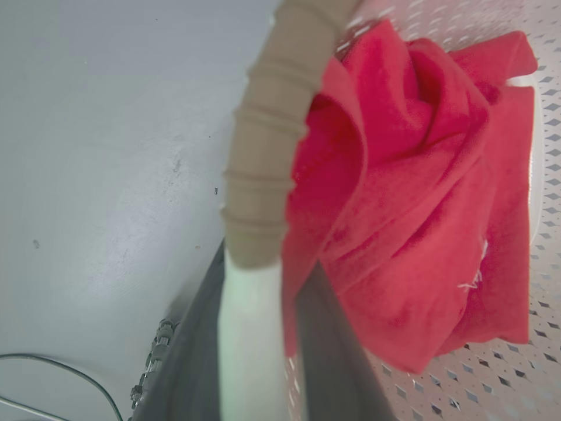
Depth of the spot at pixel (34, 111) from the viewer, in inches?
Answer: The spot at pixel (34, 111) sits about 15.7 in away.
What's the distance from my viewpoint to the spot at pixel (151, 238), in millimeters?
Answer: About 463 mm from the camera.
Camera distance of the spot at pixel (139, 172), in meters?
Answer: About 0.441 m.
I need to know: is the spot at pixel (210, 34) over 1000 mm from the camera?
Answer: no
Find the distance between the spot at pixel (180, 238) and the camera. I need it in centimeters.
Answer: 47.2 cm, roughly.
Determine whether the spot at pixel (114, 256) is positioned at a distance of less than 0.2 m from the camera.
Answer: no
